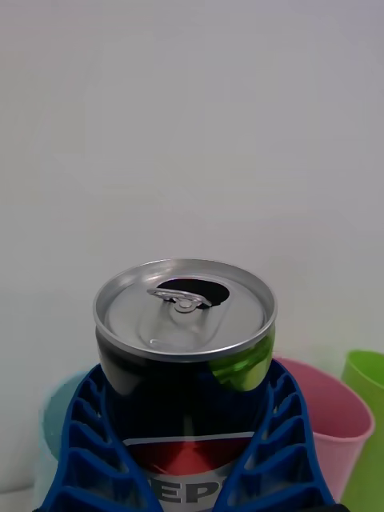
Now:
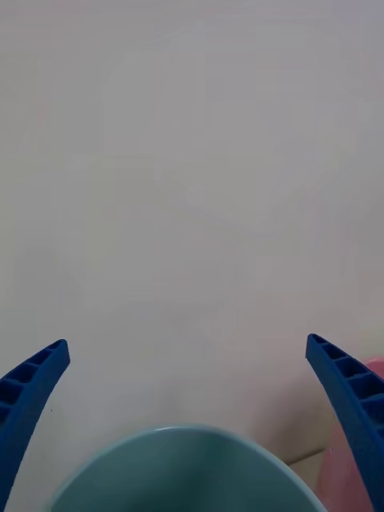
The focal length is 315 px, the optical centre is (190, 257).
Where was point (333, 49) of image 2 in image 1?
[250, 168]
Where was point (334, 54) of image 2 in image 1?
[250, 170]
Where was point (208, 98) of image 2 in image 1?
[179, 183]
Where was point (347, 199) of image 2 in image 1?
[257, 250]
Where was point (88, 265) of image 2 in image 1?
[98, 265]
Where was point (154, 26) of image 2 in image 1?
[155, 147]
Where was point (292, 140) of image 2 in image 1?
[225, 211]
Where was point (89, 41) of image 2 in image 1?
[122, 149]
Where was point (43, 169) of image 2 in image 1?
[85, 207]
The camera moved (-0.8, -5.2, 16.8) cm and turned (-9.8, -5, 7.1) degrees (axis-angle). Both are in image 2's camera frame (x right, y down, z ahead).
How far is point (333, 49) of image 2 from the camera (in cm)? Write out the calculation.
Match in image 1: (250, 168)
Lens distortion: small
Without the rotation = (250, 168) rotated by (9.8, 5, -7.1) degrees = (268, 94)
Disparity in x = 268 - 333 = -65 px
Pixels from centre = 268 - 190 = 78 px
Depth = (focal length * move right - pixels from centre * move ahead) / disparity = (315 * (-0.8) - 78 * 16.8) / (-65) = (-252 - 1310.4) / (-65) = -1562.4 / (-65) = 24.0 cm
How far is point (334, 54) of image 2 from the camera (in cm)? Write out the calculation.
Match in image 1: (250, 170)
Lens distortion: small
Without the rotation = (250, 170) rotated by (9.8, 5, -7.1) degrees = (268, 97)
Disparity in x = 268 - 334 = -66 px
Pixels from centre = 268 - 190 = 78 px
Depth = (focal length * move right - pixels from centre * move ahead) / disparity = (315 * (-0.8) - 78 * 16.8) / (-66) = (-252 - 1310.4) / (-66) = -1562.4 / (-66) = 23.7 cm
